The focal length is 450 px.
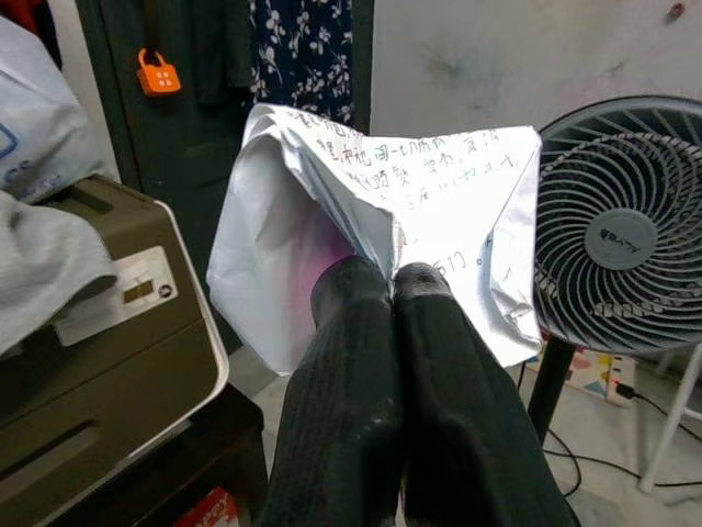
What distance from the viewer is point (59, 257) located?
0.31m

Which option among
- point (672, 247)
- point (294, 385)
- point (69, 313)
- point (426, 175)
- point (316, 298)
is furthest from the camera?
point (672, 247)

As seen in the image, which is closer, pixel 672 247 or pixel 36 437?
pixel 36 437

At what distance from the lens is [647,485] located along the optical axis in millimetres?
886

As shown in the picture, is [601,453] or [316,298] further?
[601,453]

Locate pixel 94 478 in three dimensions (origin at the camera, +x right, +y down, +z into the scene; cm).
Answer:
(-20.7, 17.8, 36.8)

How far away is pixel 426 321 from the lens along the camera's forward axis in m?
0.07

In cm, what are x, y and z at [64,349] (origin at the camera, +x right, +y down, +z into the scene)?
(-20.7, 6.5, 32.7)

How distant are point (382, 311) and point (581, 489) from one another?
3.424ft

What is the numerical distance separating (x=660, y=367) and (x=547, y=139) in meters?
1.01

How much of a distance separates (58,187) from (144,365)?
0.665 ft

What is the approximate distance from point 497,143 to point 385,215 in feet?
0.22

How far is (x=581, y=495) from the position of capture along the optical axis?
0.88m

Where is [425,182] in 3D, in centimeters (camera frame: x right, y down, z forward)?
(2.2, -2.3, 13.1)

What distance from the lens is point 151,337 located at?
0.39 metres

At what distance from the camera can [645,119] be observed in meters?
0.41

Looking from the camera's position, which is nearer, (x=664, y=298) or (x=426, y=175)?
(x=426, y=175)

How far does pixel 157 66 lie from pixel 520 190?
0.84 m

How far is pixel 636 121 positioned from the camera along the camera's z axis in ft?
1.35

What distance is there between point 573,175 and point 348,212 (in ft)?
1.38

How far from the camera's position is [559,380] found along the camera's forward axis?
64.3 centimetres

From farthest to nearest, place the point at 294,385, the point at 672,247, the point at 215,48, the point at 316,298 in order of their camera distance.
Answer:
1. the point at 215,48
2. the point at 672,247
3. the point at 316,298
4. the point at 294,385

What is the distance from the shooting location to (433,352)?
0.07m
